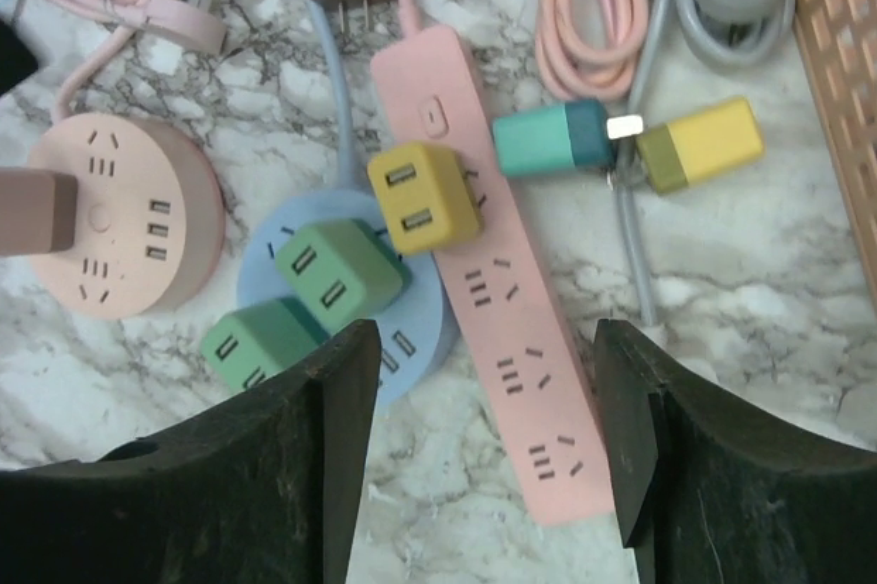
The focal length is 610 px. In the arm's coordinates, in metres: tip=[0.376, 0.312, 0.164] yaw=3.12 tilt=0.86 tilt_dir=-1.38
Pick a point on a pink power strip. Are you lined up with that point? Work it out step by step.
Pink power strip: pixel (422, 69)
Where the gripper would land if lowered vertically: (572, 280)
Error right in the picture: about -0.062 m
Error up in the picture: about 0.096 m
Picture right, in the arm's axes = (cos(yaw), sin(yaw)) = (cos(3.12), sin(3.12)) = (-1.000, 0.022)
Picture up, in the arm's axes = (-sin(yaw), cos(yaw)) = (-0.022, -1.000)
Move = error right * picture right + error up * picture up = -0.062 * (-1.000, 0.022) + 0.096 * (-0.022, -1.000) = (0.060, -0.097) m
New position = tip + move = (0.376, 0.312) + (0.060, -0.097) = (0.436, 0.215) m
Length of the move = sqrt(0.060^2 + (-0.097)^2) = 0.114 m
Lined up (within 0.02 m)? 0.114 >= 0.02, so no
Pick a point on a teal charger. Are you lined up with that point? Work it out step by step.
Teal charger: pixel (551, 138)
Where the gripper would land if lowered vertically: (572, 280)
Error right in the picture: about -0.002 m
Error up in the picture: about 0.062 m
Picture right, in the arm's axes = (cos(yaw), sin(yaw)) = (cos(3.12), sin(3.12)) = (-1.000, 0.022)
Picture up, in the arm's axes = (-sin(yaw), cos(yaw)) = (-0.022, -1.000)
Move = error right * picture right + error up * picture up = -0.002 * (-1.000, 0.022) + 0.062 * (-0.022, -1.000) = (0.001, -0.062) m
New position = tip + move = (0.376, 0.312) + (0.001, -0.062) = (0.377, 0.250) m
Length of the move = sqrt(0.001^2 + (-0.062)^2) = 0.062 m
Lined up (within 0.02 m)? 0.062 >= 0.02, so no
